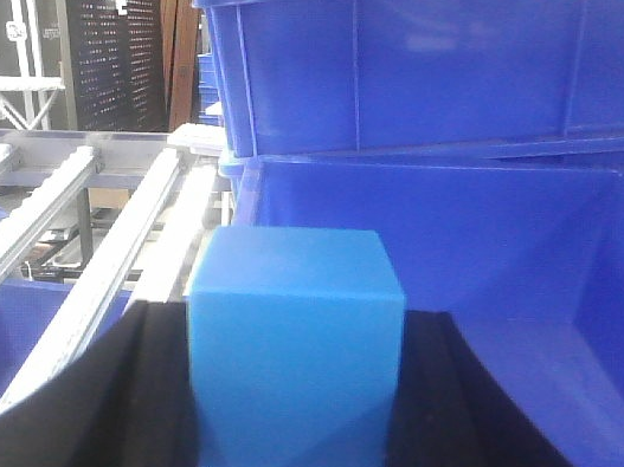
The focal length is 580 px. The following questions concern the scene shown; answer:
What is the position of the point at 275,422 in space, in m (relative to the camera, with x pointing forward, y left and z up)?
(0.106, 0.007, -0.034)

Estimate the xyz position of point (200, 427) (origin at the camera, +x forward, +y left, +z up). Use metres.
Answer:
(0.104, 0.020, -0.035)

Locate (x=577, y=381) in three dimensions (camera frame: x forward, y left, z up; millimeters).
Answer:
(545, -236, -132)

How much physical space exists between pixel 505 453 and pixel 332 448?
0.122ft

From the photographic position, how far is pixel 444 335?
0.109 metres

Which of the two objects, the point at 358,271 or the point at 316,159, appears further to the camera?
the point at 316,159

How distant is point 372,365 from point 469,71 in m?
0.486

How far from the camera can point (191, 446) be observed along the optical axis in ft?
0.319

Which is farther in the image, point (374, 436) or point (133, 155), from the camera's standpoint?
point (133, 155)

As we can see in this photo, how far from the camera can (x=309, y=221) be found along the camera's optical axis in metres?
0.567

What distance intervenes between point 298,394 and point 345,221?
1.531 feet

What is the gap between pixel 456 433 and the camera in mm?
84

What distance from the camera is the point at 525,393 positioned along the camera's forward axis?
529 millimetres

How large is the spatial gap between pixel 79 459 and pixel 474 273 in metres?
0.552

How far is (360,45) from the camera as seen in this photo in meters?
0.527

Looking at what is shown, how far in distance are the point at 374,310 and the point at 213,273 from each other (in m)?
0.028

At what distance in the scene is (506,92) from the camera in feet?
1.798

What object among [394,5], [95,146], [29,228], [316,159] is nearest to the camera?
[394,5]

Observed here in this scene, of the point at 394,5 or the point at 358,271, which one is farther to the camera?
the point at 394,5

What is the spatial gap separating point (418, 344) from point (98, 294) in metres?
0.599

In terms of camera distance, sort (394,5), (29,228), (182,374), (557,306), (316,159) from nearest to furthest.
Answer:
1. (182,374)
2. (394,5)
3. (316,159)
4. (557,306)
5. (29,228)

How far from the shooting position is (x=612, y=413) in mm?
512

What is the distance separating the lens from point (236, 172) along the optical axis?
571 millimetres
